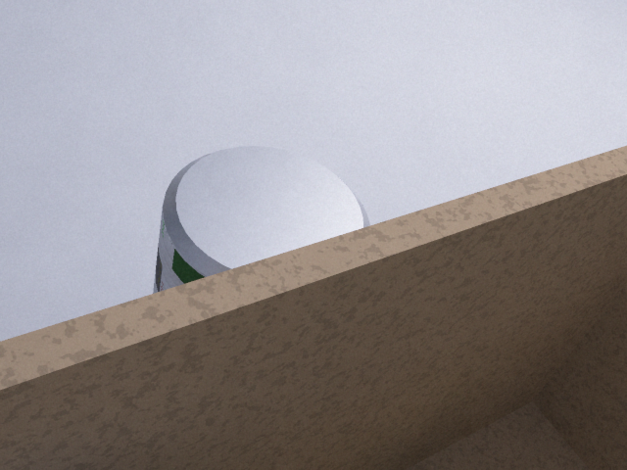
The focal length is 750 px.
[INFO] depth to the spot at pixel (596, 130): 21.8 in.
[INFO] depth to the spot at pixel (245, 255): 9.6 in.
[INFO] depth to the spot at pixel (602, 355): 12.7 in.
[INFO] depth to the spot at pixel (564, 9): 27.1 in.
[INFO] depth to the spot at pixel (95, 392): 5.7 in.
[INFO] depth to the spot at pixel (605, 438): 13.1 in.
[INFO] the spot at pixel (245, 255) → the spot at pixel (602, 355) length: 6.7 in.
